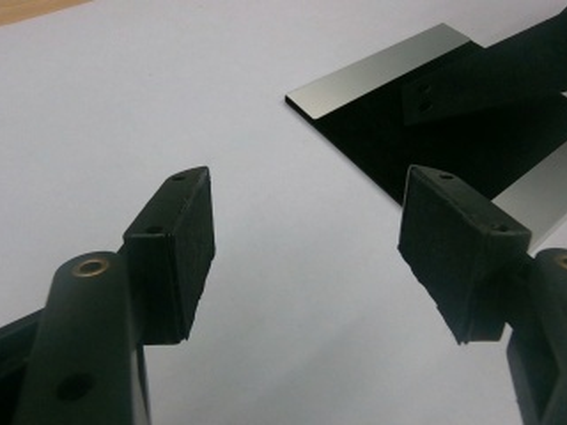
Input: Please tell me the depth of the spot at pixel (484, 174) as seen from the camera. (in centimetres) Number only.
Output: 22.1
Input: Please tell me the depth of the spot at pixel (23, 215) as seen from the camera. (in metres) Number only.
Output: 0.190
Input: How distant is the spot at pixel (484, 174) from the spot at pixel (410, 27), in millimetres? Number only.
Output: 156
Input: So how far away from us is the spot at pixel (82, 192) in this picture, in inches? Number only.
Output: 7.9
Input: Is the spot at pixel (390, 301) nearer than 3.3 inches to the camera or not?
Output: no
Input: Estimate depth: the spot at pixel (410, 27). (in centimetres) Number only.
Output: 30.9
